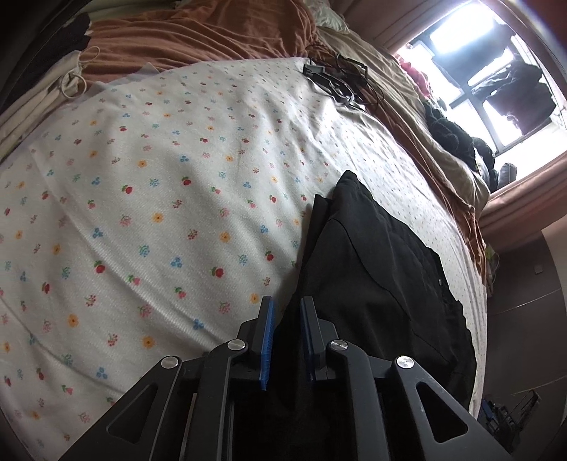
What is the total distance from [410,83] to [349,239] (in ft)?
4.694

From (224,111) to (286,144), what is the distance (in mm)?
84

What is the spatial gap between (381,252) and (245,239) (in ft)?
0.415

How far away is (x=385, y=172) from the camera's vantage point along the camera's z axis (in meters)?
0.394

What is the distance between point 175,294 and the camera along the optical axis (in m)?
0.116

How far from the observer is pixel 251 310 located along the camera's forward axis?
0.457 ft

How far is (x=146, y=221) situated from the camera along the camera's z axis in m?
0.118

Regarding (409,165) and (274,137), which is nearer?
(274,137)

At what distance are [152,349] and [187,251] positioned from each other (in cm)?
6.5

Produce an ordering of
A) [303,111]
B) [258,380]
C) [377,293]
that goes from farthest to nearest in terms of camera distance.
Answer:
[303,111] → [377,293] → [258,380]

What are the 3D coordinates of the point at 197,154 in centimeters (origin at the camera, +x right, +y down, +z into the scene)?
(-7.0, -7.5, 15.6)

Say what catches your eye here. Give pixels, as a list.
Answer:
- window [464, 28]

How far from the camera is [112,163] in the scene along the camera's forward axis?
0.112m

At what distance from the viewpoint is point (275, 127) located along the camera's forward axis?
0.240m

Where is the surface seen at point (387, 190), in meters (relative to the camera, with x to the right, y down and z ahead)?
(0.192, -0.105, 0.364)

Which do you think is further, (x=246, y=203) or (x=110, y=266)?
(x=246, y=203)

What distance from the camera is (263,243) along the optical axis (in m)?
0.163

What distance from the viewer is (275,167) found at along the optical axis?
0.678 feet
